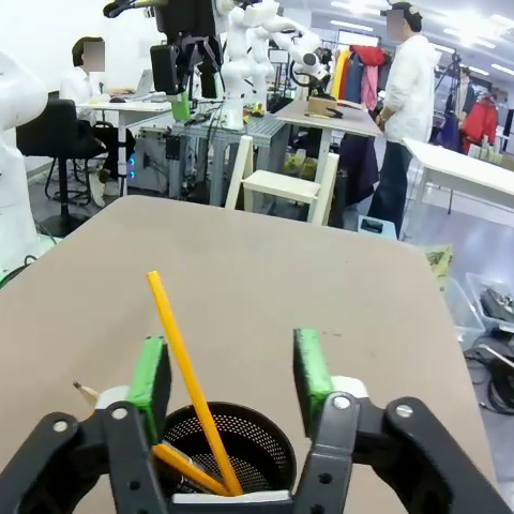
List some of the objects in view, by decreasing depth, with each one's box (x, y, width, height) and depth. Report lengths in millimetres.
red jacket: [463, 97, 35, 56]; 4415 mm
red jacket: [350, 45, 36, 21]; 3454 mm
laptop: [114, 70, 40, 31]; 2493 mm
white table: [77, 101, 94, 95]; 2222 mm
cardboard box: [306, 97, 31, 20]; 2170 mm
white table: [275, 101, 106, 82]; 2053 mm
black office chair: [16, 97, 89, 140]; 2017 mm
blue step stool: [358, 215, 39, 26]; 1774 mm
clear plastic bin: [444, 277, 41, 74]; 1750 mm
white wooden chair: [225, 136, 113, 90]; 1469 mm
black mesh pen holder: [161, 402, 136, 92]; 218 mm

